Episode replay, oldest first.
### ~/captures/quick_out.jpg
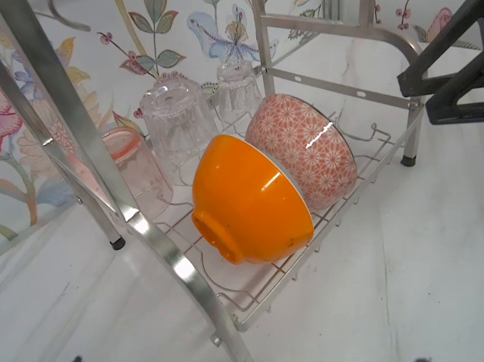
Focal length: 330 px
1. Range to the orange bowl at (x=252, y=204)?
23.5 cm
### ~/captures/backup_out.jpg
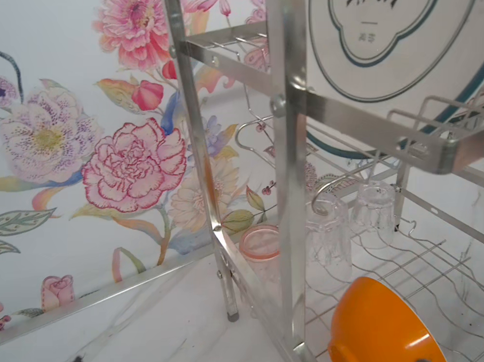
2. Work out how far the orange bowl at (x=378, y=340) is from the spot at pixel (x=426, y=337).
3.5 cm
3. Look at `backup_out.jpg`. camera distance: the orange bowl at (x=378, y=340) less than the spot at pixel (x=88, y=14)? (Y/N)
Y
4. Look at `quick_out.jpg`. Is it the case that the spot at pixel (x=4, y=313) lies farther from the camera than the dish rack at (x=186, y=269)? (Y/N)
Y
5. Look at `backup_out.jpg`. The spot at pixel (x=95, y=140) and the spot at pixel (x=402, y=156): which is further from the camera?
the spot at pixel (x=95, y=140)
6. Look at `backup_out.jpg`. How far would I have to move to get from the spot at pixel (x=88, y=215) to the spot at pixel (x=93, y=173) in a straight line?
6.2 cm
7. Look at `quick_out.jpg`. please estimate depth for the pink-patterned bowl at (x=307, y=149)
26.1 cm
